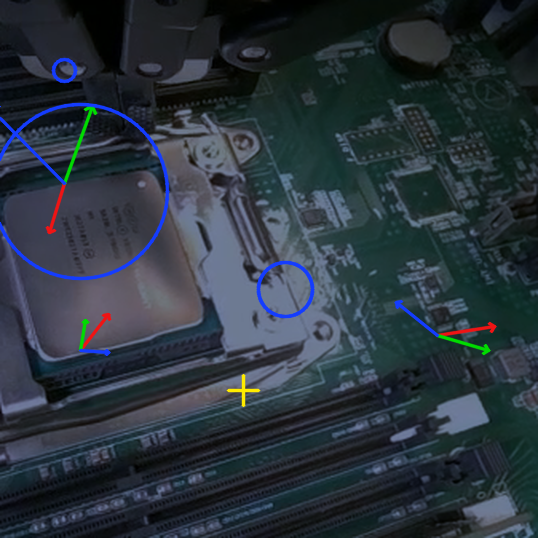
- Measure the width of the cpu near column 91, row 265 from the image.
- Around 39 mm
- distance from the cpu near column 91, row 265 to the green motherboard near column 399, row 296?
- Around 79 mm
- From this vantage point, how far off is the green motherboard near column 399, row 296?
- Around 161 mm
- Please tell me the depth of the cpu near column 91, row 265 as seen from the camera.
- Around 143 mm
